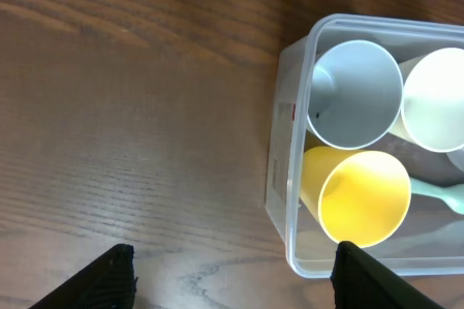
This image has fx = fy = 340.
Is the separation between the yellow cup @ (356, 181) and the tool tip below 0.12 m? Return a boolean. False
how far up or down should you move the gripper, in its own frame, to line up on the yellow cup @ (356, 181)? 0.093 m down
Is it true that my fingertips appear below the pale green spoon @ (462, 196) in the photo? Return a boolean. True
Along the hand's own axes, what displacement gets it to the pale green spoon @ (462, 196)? 0.256 m to the right, 0.142 m down and 0.228 m forward
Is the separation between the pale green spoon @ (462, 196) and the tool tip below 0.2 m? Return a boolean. False
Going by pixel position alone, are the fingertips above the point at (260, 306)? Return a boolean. True
